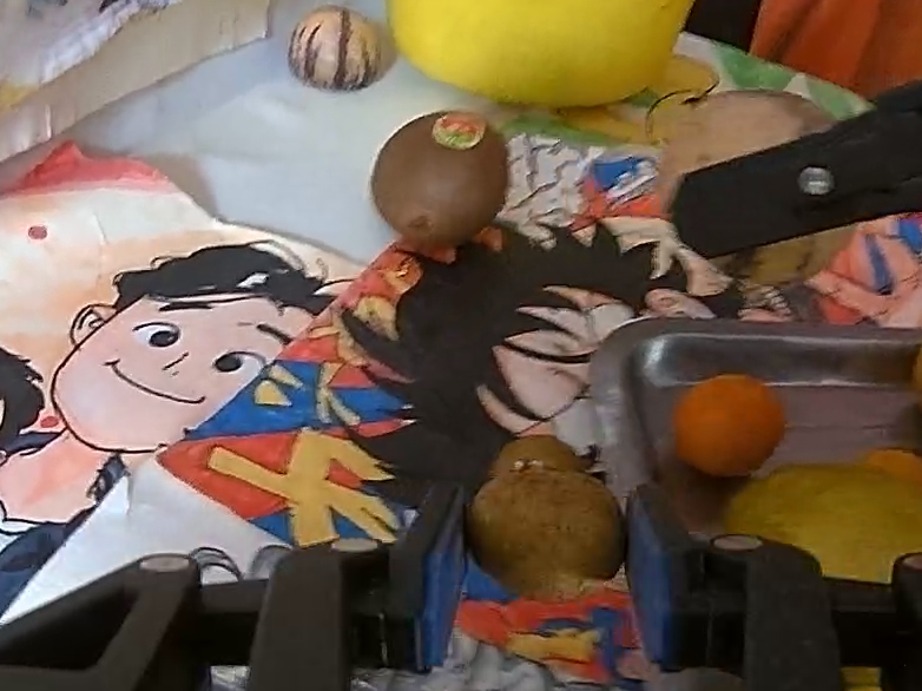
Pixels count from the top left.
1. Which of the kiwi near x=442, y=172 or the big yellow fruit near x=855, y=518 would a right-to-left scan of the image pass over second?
the kiwi
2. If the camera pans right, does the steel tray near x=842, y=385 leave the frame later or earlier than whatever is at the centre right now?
later
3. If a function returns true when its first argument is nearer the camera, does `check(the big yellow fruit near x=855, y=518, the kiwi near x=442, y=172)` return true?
yes
